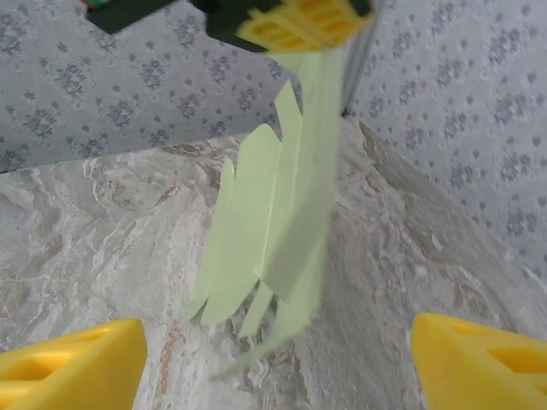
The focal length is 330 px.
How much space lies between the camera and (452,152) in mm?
575

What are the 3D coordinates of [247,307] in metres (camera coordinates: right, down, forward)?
(-0.031, 0.117, 0.379)

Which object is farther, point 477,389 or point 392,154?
point 392,154

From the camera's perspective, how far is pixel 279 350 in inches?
13.76

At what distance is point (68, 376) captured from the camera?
6.3cm

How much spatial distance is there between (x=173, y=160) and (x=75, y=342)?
489mm

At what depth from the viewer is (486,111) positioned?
51.0cm

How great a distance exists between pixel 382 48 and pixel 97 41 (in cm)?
50.5

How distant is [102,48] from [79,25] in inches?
1.52

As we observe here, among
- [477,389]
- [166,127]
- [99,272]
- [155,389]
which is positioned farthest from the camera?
[166,127]

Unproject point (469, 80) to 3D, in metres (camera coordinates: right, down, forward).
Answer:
(0.308, -0.197, 0.522)

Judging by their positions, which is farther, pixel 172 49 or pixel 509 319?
pixel 172 49

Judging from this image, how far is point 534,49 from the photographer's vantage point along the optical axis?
17.37 inches

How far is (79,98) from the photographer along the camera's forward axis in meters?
0.508

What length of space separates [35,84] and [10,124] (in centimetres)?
7.5

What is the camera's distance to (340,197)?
0.535m

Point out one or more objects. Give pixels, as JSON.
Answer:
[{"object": "sheet", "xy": [273, 223]}]

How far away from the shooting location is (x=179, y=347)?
1.104 ft
